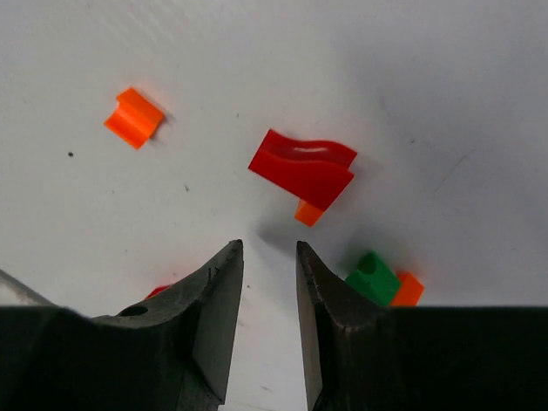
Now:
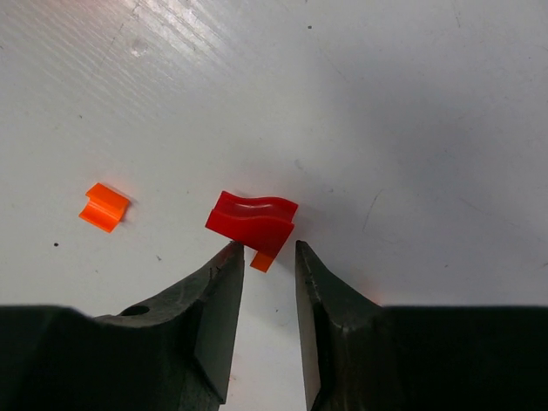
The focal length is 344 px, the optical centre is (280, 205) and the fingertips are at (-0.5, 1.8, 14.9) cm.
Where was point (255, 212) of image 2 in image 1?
[307, 156]
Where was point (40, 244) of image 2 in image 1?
[52, 151]
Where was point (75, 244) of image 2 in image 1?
[93, 157]
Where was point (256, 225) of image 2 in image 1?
[307, 171]
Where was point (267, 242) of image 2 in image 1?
[318, 191]
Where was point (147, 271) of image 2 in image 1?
[171, 201]
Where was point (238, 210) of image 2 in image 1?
[286, 153]
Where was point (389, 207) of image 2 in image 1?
[475, 172]
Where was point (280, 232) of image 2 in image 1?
[336, 182]
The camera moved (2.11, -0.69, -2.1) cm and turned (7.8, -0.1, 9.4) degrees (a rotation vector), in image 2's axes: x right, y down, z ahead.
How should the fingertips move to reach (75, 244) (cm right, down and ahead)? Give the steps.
Match in image 1: (93, 157)
Lens distortion: small
Corrected for the turn = (93, 157) rotated by (-7.8, 0.1, -9.4) degrees = (93, 235)
Disparity in x = 93 - 75 = 18 px
Pixels from centre = 93 - 280 = -187 px
Depth = (focal length * move right - pixels from centre * move ahead) / disparity = (344 * 2.11 - (-187) * (-2.1)) / 18 = (725.84 - 392.7) / 18 = 333.14 / 18 = 18.5 cm
Right of the camera ≈ -11.2 cm
Down from the camera ≈ 2.1 cm
Offset = (right, down, depth) - fingertips = (-11.2, 2.1, 18.5) - (-0.5, 1.8, 14.9) = (-10.7, 0.3, 3.6) cm
Between the fingers? no
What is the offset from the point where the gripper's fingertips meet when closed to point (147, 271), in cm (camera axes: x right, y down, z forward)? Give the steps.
Match in image 1: (171, 201)
Lens distortion: small
Corrected for the turn = (171, 201) rotated by (-7.8, 0.1, -9.4) degrees = (175, 266)
Disparity in x = 175 - 147 = 28 px
Pixels from centre = 175 - 280 = -105 px
Depth = (focal length * move right - pixels from centre * move ahead) / disparity = (344 * 2.11 - (-105) * (-2.1)) / 28 = (725.84 - 220.5) / 28 = 505.34 / 28 = 18.0 cm
Right of the camera = (x - centre x) * depth / focal length = (147 - 280) * 18.0 / 344 = -7.0 cm
Down from the camera = (y - centre y) * depth / focal length = (271 - 205) * 18.0 / 344 = 3.5 cm
Offset = (right, down, depth) - fingertips = (-7.0, 3.5, 18.0) - (-0.5, 1.8, 14.9) = (-6.5, 1.7, 3.1) cm
Between the fingers? no
